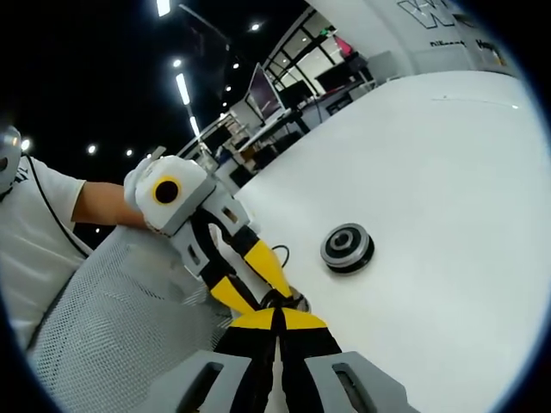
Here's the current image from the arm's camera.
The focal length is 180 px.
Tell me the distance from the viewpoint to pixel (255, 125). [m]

5.099m.

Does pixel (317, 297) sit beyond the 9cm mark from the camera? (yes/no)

Yes.

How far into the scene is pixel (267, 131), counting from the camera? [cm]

64.3cm.

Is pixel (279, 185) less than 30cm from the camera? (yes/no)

No.

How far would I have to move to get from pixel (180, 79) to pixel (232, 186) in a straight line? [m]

2.458m.

